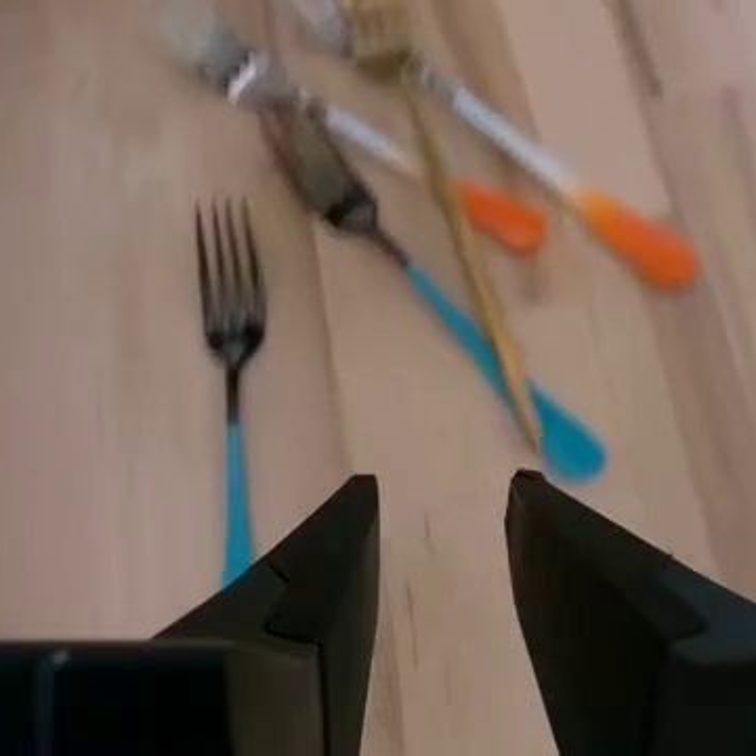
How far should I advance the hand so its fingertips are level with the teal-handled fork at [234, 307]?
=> 146mm.
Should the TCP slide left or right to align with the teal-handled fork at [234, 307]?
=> Left.
